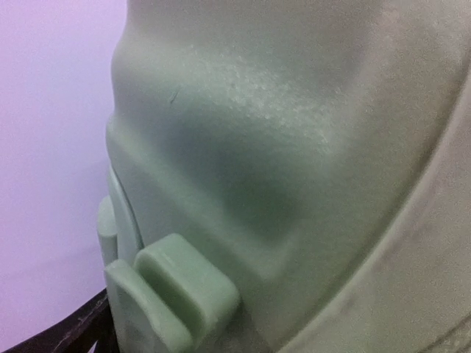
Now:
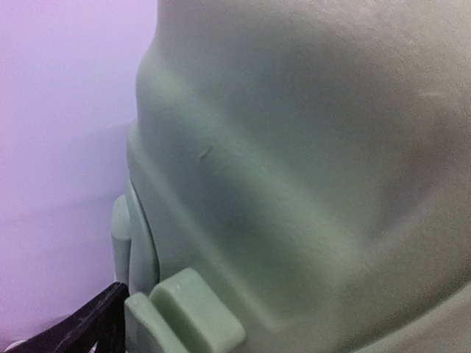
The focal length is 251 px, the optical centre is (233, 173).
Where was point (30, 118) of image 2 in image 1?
[22, 156]
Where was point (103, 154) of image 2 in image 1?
[94, 183]
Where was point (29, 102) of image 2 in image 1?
[20, 142]
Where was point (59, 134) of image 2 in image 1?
[51, 168]
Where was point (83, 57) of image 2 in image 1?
[63, 95]
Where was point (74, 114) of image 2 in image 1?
[62, 148]
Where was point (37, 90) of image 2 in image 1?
[26, 129]
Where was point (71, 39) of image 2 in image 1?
[49, 79]
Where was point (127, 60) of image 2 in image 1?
[103, 92]
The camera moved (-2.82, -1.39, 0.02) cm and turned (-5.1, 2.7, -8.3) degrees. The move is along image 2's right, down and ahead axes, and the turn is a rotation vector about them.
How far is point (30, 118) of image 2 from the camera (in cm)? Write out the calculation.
In image 1: (22, 156)
Lens distortion: too large to triangulate
Estimated depth ≈ 19.2 cm
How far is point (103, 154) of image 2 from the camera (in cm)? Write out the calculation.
In image 1: (94, 183)
Lens distortion: too large to triangulate
Estimated depth ≈ 24.9 cm
